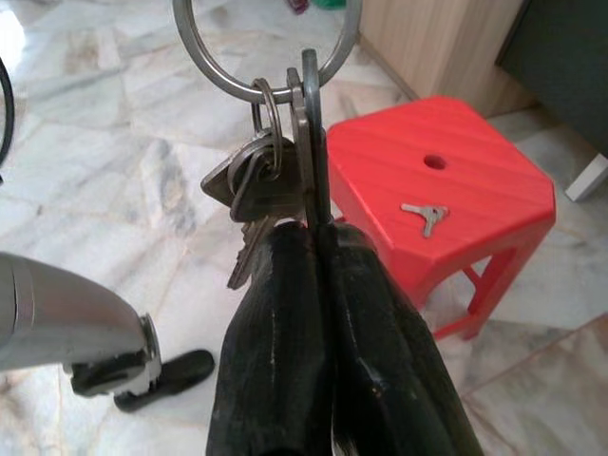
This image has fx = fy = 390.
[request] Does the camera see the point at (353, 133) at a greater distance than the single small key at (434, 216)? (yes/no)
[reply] yes
